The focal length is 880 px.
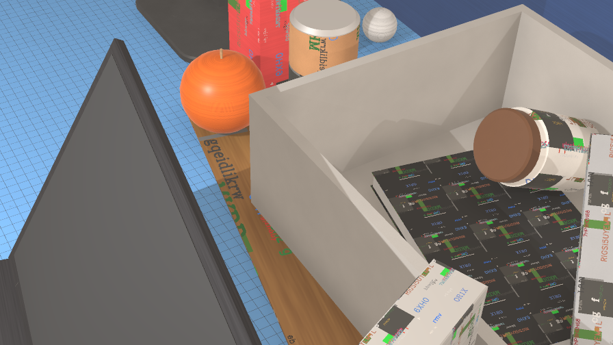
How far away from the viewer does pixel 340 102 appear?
0.774m

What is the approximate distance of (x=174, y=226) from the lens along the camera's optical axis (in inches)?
20.31

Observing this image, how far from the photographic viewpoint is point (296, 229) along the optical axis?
73.1 centimetres

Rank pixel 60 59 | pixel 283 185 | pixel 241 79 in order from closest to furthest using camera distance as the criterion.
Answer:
pixel 283 185 → pixel 241 79 → pixel 60 59

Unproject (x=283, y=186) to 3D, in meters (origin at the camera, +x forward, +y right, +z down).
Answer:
(0.725, -0.019, 0.012)

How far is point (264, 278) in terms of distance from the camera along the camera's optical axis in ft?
2.401

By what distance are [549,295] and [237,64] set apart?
13.95 inches

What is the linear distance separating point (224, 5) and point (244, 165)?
0.290 metres

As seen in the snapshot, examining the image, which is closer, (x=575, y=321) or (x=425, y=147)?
(x=575, y=321)

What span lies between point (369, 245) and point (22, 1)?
0.642 meters

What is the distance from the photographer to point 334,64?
820 mm

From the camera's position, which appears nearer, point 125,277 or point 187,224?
point 187,224

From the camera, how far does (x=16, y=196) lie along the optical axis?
0.804 metres

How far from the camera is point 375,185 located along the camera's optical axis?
81.0cm

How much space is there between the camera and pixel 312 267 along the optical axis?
2.389 ft

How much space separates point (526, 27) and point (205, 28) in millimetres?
370

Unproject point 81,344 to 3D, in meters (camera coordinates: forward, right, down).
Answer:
(0.586, -0.150, 0.114)
